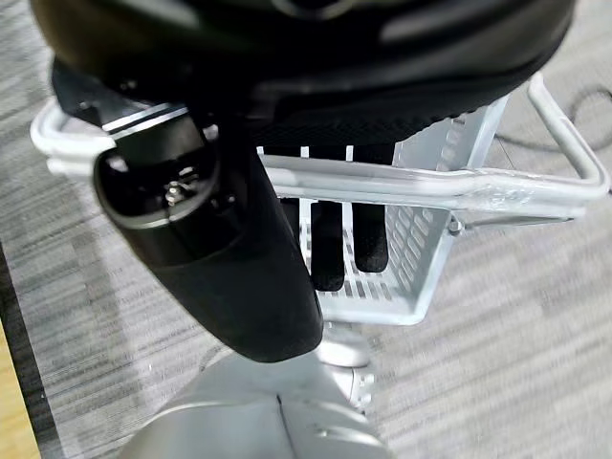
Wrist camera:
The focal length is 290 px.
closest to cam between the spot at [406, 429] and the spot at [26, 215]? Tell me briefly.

Should be the spot at [406, 429].

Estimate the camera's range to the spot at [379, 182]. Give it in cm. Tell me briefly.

About 11.3 cm from the camera.

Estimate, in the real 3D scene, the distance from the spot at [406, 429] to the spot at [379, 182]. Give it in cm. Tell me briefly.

Around 65.0 cm.

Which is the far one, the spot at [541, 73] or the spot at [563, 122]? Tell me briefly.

The spot at [541, 73] is farther.

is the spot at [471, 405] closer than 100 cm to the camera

yes

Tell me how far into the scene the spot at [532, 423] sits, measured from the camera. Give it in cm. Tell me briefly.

About 57.4 cm.

